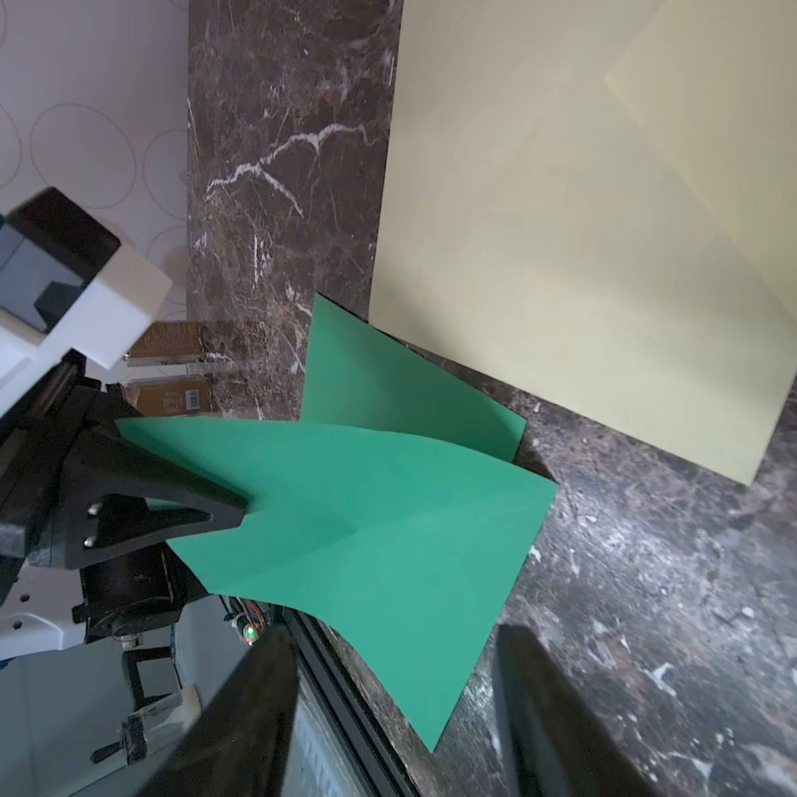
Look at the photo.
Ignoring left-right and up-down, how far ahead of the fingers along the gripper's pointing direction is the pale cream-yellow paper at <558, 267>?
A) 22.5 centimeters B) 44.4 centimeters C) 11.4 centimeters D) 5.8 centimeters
C

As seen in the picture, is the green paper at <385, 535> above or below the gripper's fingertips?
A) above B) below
A

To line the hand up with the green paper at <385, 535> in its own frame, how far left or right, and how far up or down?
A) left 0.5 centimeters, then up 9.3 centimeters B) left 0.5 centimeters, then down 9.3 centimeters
B

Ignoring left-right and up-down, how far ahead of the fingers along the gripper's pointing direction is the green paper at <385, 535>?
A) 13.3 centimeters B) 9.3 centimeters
A

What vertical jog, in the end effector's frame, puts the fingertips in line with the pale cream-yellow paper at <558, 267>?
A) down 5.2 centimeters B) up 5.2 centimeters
B

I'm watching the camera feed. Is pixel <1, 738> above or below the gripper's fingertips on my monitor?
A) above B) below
B

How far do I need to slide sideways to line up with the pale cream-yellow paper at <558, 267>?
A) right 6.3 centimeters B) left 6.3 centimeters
A

